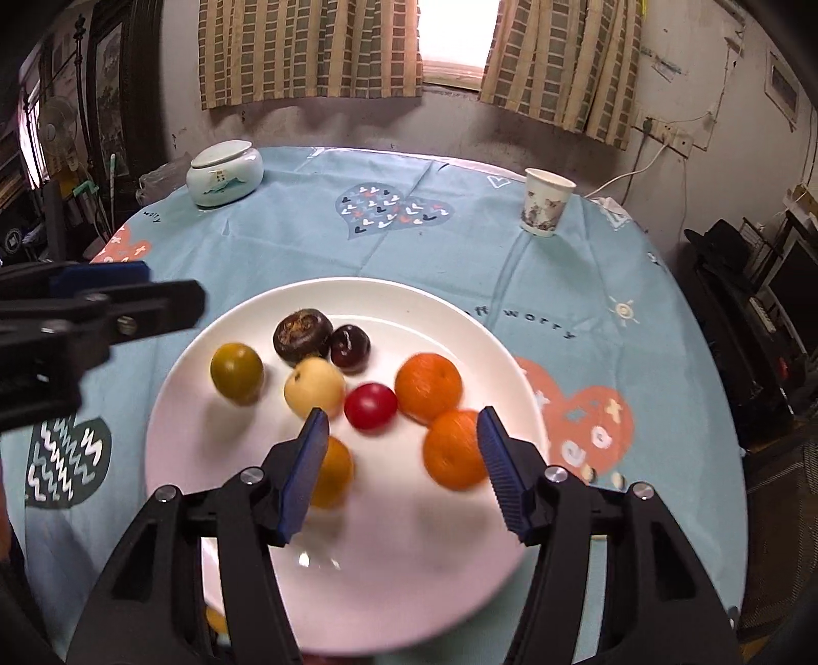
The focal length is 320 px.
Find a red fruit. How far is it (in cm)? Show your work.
Location: (370, 405)
Opposite edges: (354, 428), (386, 385)
Size in pixels = sqrt((386 - 354)^2 + (428 - 385)^2) = 54 px
Real size: about 3.2 cm
Distance = focal length * real size / size in pixels = 320 * 3.2 / 54 = 19.0 cm
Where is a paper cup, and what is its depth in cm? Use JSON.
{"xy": [546, 201], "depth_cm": 35.5}
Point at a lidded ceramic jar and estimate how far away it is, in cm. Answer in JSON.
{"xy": [224, 171], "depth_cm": 37.0}
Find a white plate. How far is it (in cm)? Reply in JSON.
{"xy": [409, 589], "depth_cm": 13.0}
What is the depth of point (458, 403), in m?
0.19
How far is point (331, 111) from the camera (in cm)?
88.9
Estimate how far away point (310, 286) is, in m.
0.24
